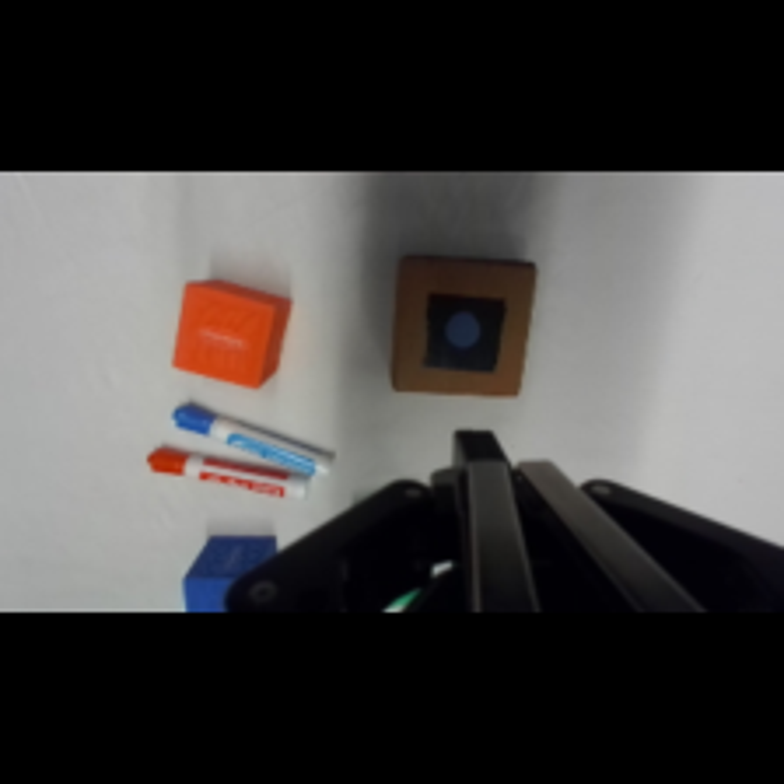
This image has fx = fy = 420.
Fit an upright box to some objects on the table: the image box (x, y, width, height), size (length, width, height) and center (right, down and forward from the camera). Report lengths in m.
- orange cube: [175, 280, 115, 108]; [0.060, 0.060, 0.050]; [-0.104, -0.042, 0.291] m

